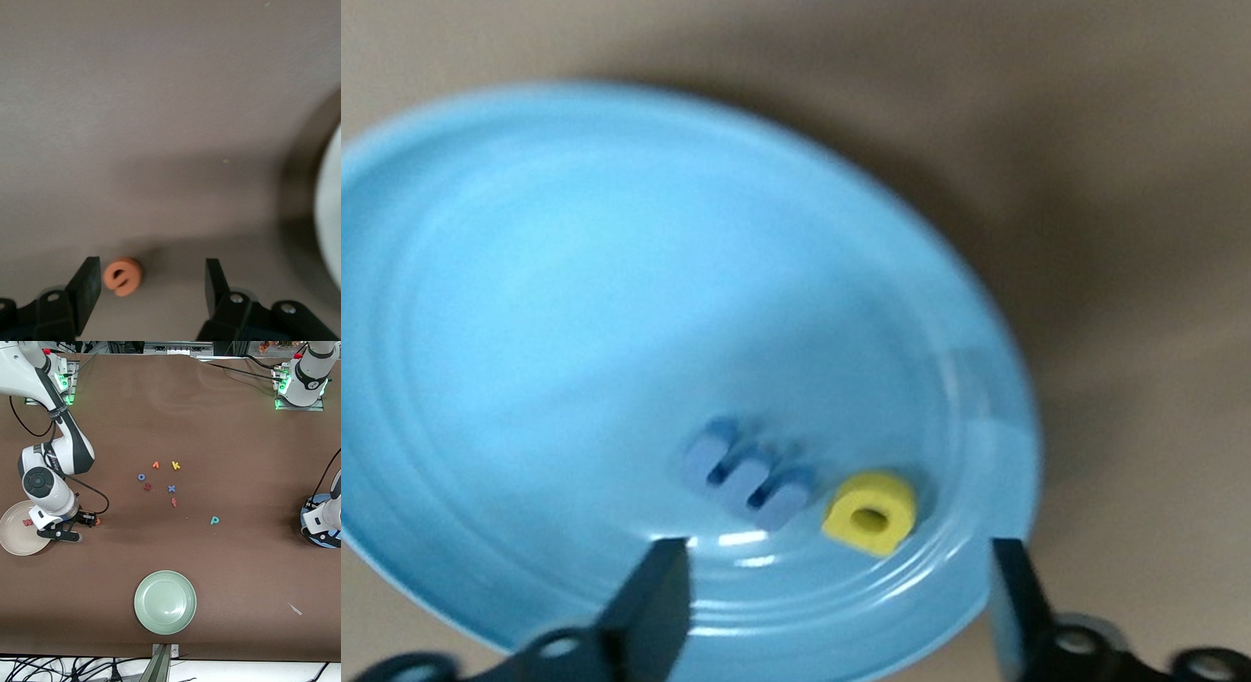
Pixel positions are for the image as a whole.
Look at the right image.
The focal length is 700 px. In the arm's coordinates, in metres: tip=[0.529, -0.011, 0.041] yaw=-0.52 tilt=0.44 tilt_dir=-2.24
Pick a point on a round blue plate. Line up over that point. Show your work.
Round blue plate: pixel (517, 277)
Going straight down, the gripper lands at: (854, 460)
Gap right in the image ≈ -0.083 m
Gap up in the image ≈ 0.055 m
Image right, in the arm's axes = (cos(yaw), sin(yaw)) = (cos(-0.52), sin(-0.52)) = (0.868, -0.497)
Image up, in the arm's axes = (-sin(yaw), cos(yaw)) = (0.497, 0.868)
Move = gap right · image right + gap up · image up = -0.083 · (0.868, -0.497) + 0.055 · (0.497, 0.868) = (-0.045, 0.089) m
Target = tip + move = (0.529, -0.011) + (-0.045, 0.089) = (0.484, 0.078) m
Distance to move = √((-0.045)² + 0.089²) = 0.100 m
Lined up already (within 0.02 m)? 0.100 ≥ 0.02, so no
